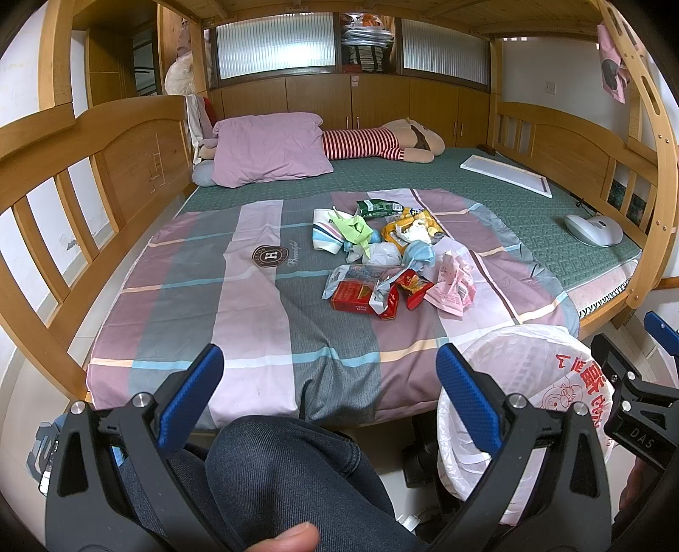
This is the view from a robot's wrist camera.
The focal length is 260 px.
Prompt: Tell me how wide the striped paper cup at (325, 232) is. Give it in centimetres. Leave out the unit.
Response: 5.7

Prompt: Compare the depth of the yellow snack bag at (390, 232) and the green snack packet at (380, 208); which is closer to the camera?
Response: yellow snack bag

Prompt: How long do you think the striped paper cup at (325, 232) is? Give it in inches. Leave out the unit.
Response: 3.4

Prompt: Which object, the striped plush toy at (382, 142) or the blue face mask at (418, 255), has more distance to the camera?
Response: striped plush toy

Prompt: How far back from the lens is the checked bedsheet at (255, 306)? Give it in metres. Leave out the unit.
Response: 0.442

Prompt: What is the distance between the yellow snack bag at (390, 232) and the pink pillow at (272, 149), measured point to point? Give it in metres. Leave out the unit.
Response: 0.730

